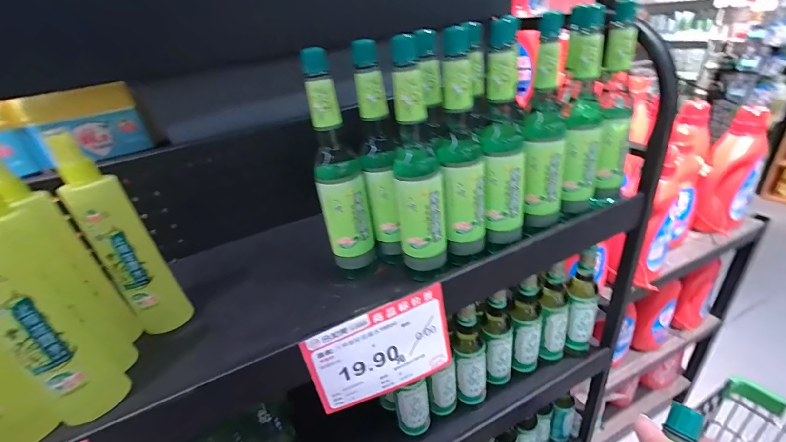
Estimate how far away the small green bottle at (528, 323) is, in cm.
55.6
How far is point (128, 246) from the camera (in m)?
0.32
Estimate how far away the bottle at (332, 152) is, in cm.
37.2
